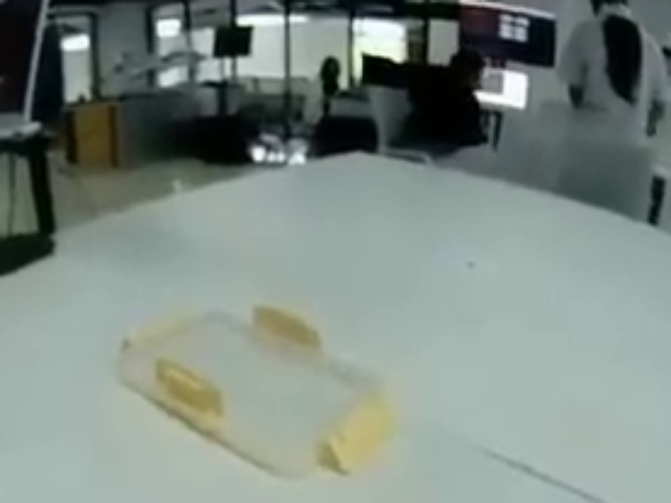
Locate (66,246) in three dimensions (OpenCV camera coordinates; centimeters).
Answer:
(-33.8, -1.7, 59.4)

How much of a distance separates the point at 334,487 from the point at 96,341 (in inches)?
9.43

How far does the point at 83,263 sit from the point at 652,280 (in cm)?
75.0

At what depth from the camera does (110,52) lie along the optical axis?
16.489ft

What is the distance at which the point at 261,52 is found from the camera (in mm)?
5372

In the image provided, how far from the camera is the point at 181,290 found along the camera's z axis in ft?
1.57

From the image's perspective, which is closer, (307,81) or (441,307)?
(441,307)

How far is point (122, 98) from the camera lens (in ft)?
14.95

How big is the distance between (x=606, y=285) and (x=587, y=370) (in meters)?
0.25

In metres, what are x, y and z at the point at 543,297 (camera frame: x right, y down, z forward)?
(0.227, 0.041, 0.529)

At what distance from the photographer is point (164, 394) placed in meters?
0.31

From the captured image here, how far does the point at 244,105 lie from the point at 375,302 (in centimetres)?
481.9

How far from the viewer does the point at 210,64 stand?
17.023 ft

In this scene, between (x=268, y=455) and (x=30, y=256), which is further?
(x=30, y=256)

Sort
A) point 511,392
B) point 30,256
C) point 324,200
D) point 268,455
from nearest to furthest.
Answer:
point 268,455 → point 511,392 → point 30,256 → point 324,200

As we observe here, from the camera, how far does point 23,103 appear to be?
2.069ft

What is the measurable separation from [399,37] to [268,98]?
1.51 meters

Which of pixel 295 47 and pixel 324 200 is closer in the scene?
pixel 324 200

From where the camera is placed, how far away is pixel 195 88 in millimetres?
4848

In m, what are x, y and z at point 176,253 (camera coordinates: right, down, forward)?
(-0.181, 0.000, 0.571)

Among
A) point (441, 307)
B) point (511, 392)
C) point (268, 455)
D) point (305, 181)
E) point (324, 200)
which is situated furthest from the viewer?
point (305, 181)

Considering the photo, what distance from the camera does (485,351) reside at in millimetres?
409

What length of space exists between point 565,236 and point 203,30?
547.1 cm
